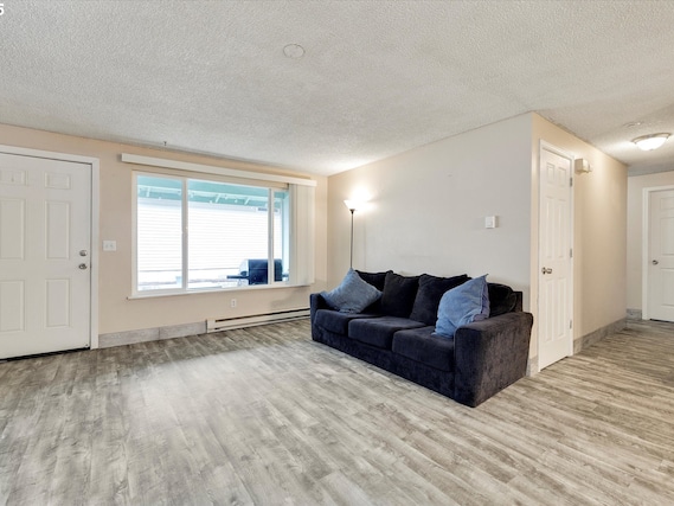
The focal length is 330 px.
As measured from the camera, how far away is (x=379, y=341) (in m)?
3.10

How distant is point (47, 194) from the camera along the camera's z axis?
3.43 meters

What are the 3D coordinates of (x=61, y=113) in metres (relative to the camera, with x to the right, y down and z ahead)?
(-2.57, -1.30, 2.96)

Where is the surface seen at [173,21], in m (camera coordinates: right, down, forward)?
(-0.91, -1.29, 1.79)

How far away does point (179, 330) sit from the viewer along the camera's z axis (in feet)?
13.8

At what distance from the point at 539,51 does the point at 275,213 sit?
388 centimetres

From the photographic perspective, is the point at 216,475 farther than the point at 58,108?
No

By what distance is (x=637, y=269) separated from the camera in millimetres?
5450

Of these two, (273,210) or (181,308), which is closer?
(181,308)

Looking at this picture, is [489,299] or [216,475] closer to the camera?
[216,475]

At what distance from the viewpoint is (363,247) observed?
488cm

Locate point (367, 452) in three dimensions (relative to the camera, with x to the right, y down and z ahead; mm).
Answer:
(172, 1127, 1849)

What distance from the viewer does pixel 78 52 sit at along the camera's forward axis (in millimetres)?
2045

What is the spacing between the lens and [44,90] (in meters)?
2.53

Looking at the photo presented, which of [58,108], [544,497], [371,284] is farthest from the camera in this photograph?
[371,284]

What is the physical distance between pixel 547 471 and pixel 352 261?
3616 mm

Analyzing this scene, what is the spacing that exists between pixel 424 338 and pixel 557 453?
43.7 inches

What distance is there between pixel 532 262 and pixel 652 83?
155 cm

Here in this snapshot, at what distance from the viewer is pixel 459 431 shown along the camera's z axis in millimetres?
2071

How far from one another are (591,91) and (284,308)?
436cm

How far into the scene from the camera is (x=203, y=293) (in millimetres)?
4373

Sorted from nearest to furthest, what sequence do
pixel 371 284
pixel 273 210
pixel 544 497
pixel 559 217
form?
pixel 544 497 → pixel 559 217 → pixel 371 284 → pixel 273 210

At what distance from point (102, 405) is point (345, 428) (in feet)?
5.82
